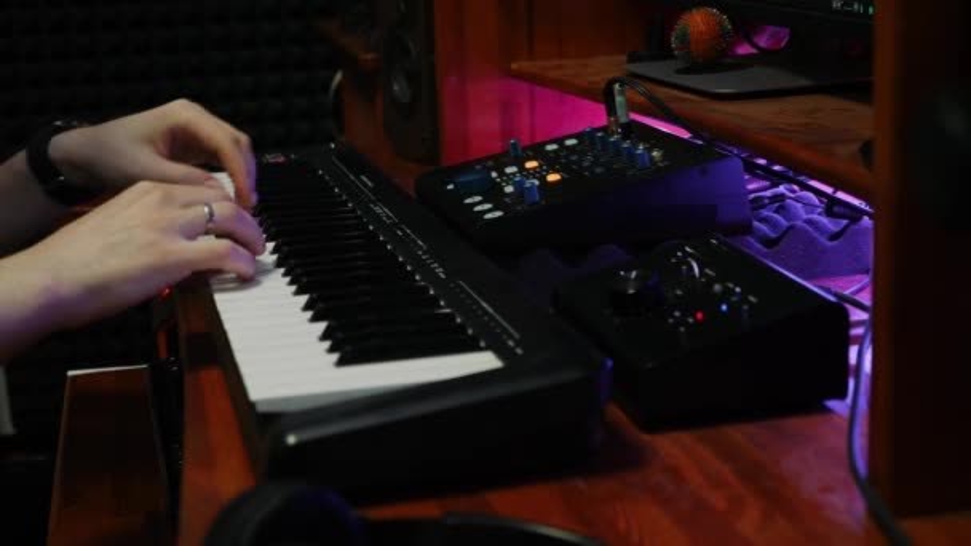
| the black piano key seen at column 408, row 348 or the audio mixer seen at column 591, row 192 farther away | The audio mixer. |
| 3D dist the audio mixer seen at column 591, row 192 to the black piano key seen at column 408, row 348 | 1.0 feet. |
| depth reading for the point at column 907, row 382 | 3.5 feet. |
| the point at column 666, row 179 depth from viewpoint | 4.5 feet. |
| 3D distance between the point at column 650, row 149 and the point at column 666, row 179 | 0.2 feet. |
| depth reading for the point at column 650, row 149 | 4.7 feet. |
| straight-line distance the point at column 907, row 382 to the point at column 834, row 388 | 0.4 feet. |
| the point at column 834, row 388 observed depth | 3.9 feet. |
